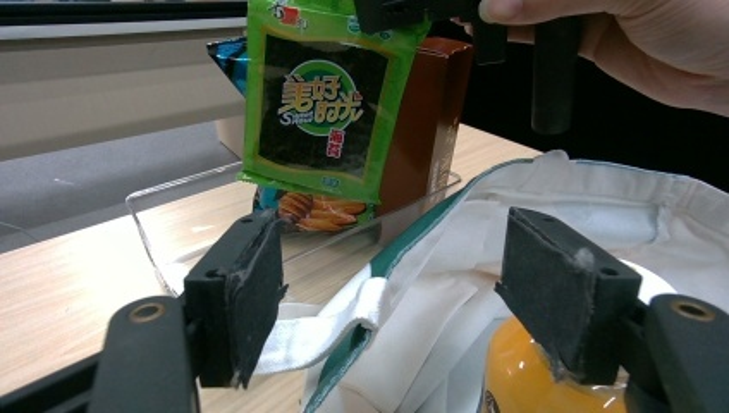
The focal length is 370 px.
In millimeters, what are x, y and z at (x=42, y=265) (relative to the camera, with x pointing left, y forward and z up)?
(296, 341, -56)

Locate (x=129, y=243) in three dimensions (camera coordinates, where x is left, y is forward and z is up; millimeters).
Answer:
(234, 371, -38)

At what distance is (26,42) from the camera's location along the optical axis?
3.548 feet

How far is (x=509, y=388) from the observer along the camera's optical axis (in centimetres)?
12.7

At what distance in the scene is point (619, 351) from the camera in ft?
0.228

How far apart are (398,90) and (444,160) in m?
0.095

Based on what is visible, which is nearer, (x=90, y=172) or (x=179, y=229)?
(x=179, y=229)

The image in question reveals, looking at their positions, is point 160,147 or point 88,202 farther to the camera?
point 160,147

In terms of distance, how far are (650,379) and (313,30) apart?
23.4 cm

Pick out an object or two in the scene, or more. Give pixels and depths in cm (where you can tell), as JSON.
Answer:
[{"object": "brown box", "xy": [427, 121], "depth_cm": 28.6}, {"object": "biscuit pack", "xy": [310, 209], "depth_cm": 34.4}, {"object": "packet", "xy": [332, 98], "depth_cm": 25.5}, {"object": "clear tray", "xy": [167, 228]}]

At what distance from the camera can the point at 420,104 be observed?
0.283 meters

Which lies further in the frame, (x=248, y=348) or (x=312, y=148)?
(x=312, y=148)

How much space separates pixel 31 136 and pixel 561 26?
1.530 m

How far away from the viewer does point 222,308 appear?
6.9 centimetres

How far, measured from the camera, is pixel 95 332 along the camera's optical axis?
28.1 cm

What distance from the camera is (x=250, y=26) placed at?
0.769 feet

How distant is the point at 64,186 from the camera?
5.426ft

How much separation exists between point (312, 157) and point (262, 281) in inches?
7.81
